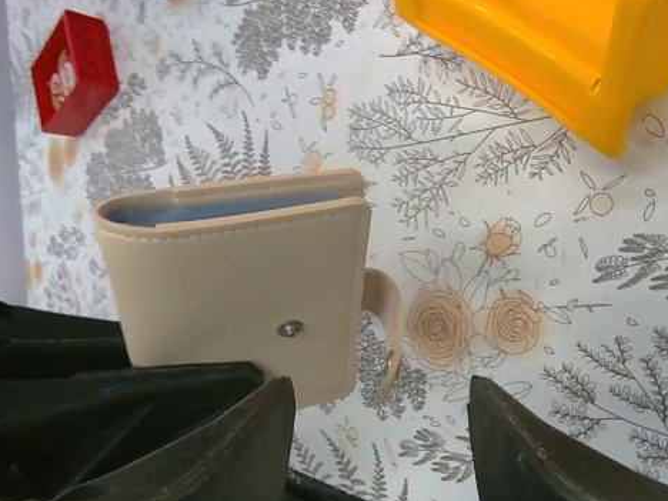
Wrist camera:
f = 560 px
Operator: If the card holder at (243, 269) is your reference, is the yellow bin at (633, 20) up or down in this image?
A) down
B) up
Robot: B
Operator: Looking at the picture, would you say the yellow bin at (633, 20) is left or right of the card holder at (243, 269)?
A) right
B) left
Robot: A
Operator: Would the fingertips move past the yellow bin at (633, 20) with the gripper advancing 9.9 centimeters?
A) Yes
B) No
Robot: A
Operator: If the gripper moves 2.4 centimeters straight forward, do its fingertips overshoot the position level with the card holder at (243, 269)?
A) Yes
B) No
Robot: B
